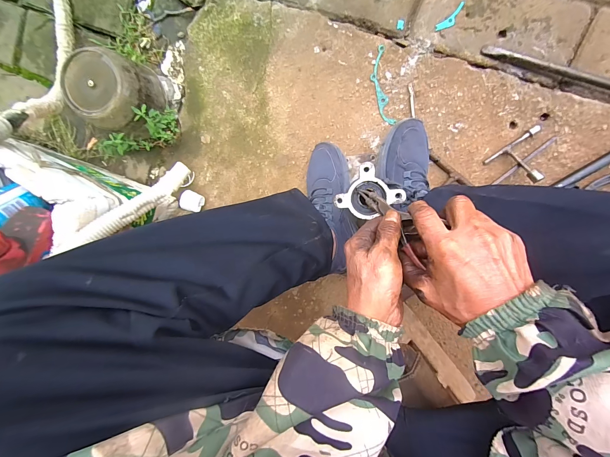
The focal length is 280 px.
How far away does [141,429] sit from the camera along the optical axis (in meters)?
0.203

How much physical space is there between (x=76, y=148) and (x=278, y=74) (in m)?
0.538

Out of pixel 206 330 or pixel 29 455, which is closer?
pixel 29 455

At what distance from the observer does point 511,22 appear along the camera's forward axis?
0.526 m

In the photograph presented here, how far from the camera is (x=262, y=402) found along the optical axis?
0.754ft

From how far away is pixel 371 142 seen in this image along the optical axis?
0.590m

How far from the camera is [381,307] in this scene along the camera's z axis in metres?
0.264

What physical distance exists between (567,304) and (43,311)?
0.383 metres

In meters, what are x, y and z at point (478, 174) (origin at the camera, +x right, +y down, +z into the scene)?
(0.357, -0.110, 0.570)

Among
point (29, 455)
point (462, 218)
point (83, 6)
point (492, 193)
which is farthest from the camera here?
point (83, 6)

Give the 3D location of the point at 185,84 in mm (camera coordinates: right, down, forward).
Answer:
(-272, -327, 631)

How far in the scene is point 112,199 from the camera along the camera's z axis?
18.47 inches

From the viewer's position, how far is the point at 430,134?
0.569 metres

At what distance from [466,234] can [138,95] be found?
2.102 feet

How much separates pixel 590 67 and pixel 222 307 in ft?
2.495

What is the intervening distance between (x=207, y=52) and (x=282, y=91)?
0.187 meters

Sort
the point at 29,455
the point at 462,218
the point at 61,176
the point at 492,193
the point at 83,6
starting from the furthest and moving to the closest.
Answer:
the point at 83,6, the point at 61,176, the point at 492,193, the point at 462,218, the point at 29,455

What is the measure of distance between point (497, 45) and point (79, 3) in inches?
35.76

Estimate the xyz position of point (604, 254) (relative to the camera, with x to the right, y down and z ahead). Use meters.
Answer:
(0.280, 0.024, 0.260)

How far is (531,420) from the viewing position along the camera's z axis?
0.677ft

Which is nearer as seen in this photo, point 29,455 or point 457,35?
point 29,455

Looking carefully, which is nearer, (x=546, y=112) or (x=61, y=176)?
(x=61, y=176)

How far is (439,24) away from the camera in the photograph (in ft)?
1.782
